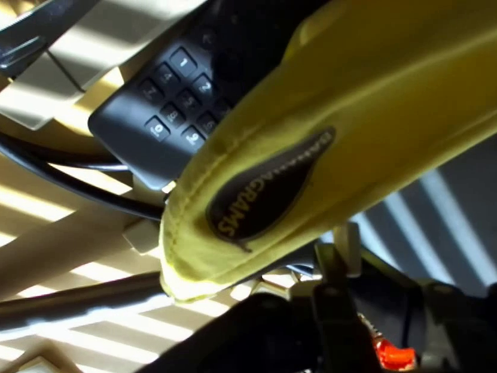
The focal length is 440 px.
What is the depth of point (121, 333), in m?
0.29
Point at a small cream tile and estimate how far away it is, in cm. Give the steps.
Pixel: (348, 245)
Opposite edges: (344, 222), (352, 277)
Span in pixels = sqrt((352 - 344)^2 + (277 - 222)^2) = 56 px
Physical span: about 2.0 cm
Distance = focal length * physical span / span in pixels = 440 * 2.0 / 56 = 15.7 cm
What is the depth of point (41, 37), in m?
0.17
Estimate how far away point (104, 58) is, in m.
0.17
